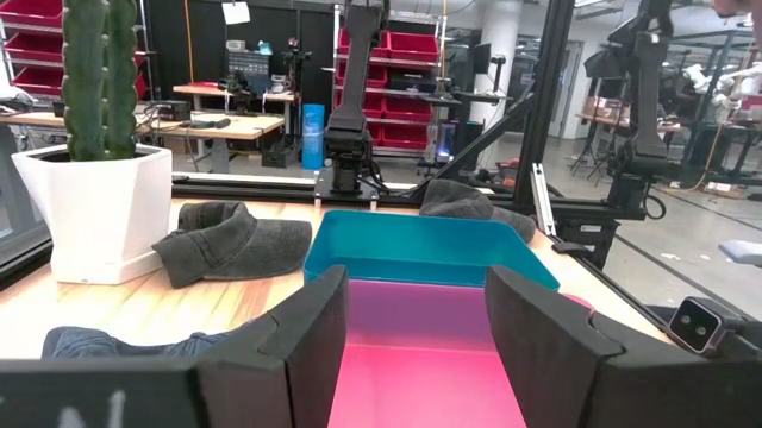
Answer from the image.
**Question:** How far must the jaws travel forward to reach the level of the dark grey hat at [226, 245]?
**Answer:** Roughly 34.6 cm ahead of the tips.

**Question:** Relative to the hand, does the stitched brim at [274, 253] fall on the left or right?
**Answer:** It's left for the stitched brim at [274, 253].

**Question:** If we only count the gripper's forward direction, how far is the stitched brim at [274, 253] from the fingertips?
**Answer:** 37.5 cm or so.

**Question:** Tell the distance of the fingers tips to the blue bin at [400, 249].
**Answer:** It measures 43.4 cm.

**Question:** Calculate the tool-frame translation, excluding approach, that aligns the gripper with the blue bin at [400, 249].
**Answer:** To line the gripper up with the blue bin at [400, 249] in its own frame, it should move 1.1 cm to the right and 17.1 cm down.

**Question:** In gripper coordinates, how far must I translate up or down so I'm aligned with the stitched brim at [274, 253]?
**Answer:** The TCP, moving up or down in the tool frame to center on the stitched brim at [274, 253], needs to go 16.8 cm down.

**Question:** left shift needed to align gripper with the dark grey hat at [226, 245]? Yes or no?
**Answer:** yes

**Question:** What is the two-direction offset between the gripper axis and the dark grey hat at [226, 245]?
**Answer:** Shift 21.0 cm to the left and 14.3 cm down.

